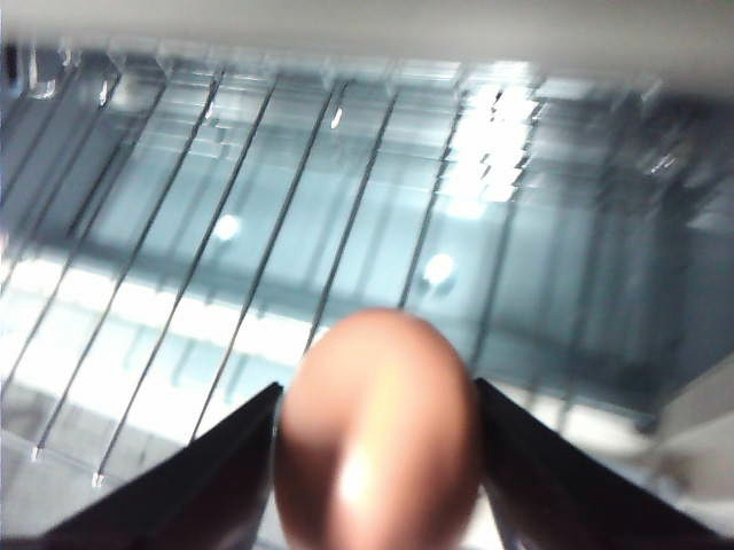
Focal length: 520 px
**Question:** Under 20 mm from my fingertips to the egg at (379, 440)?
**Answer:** no

